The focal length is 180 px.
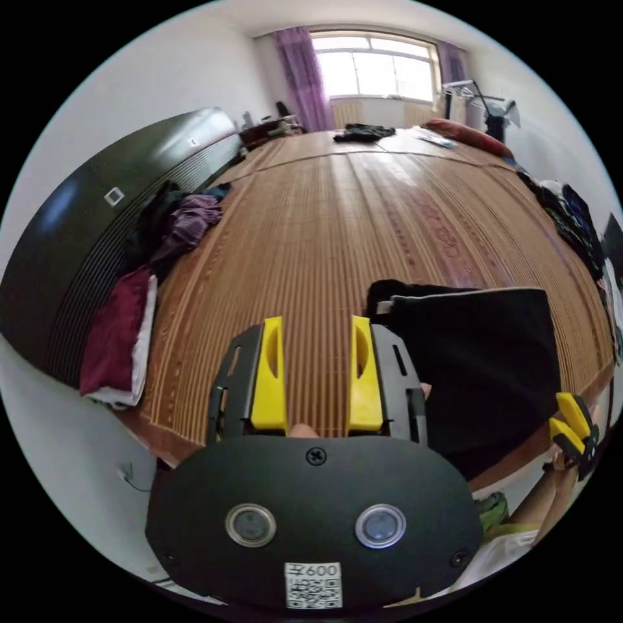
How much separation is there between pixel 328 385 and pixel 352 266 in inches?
10.88

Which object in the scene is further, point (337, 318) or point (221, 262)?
point (221, 262)

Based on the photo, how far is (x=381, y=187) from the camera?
0.580 m

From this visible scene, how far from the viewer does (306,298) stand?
403 millimetres

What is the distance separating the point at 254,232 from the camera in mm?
563

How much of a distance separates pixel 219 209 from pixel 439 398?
0.992m

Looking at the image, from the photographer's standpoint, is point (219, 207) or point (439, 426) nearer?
point (439, 426)

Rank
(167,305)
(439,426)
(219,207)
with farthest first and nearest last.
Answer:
(219,207) > (167,305) > (439,426)

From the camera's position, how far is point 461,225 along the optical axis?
43.3 centimetres

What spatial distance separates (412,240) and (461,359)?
0.344 meters

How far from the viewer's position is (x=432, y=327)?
26.9cm

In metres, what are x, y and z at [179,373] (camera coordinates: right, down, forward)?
(-0.336, 0.133, 0.366)

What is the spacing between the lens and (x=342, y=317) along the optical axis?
366 millimetres

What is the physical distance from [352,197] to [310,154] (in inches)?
29.28

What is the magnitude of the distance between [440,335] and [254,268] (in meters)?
0.461

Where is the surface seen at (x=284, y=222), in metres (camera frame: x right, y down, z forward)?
(-0.104, -0.318, 0.554)

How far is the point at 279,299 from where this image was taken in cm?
40.8

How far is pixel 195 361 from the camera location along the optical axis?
0.373m

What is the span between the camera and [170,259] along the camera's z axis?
0.621 meters

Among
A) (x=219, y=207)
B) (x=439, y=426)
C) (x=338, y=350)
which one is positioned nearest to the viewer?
(x=439, y=426)

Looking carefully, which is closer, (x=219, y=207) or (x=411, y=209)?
(x=411, y=209)

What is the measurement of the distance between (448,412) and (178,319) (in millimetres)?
661

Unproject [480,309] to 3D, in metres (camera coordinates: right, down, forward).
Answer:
(0.302, -0.018, 0.254)
